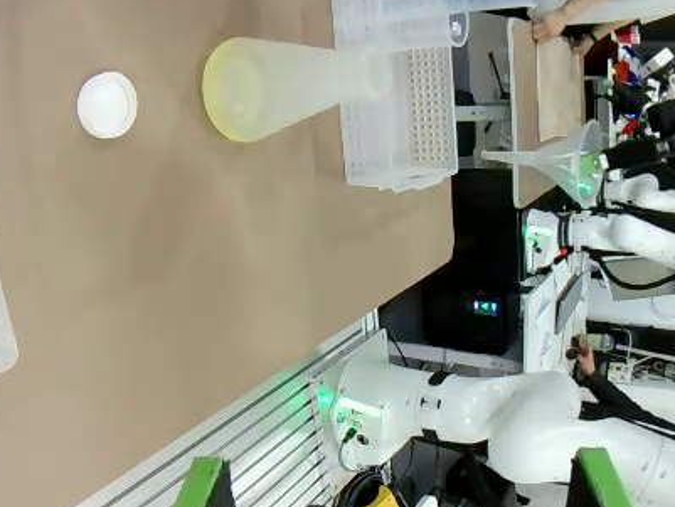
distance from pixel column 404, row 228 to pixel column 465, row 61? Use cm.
267.4 cm
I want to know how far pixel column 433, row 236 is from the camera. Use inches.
39.6 in
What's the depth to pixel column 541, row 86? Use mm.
2000 mm
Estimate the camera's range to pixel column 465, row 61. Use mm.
3299 mm
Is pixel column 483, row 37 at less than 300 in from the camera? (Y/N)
Y
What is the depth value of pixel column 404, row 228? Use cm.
91.8 cm
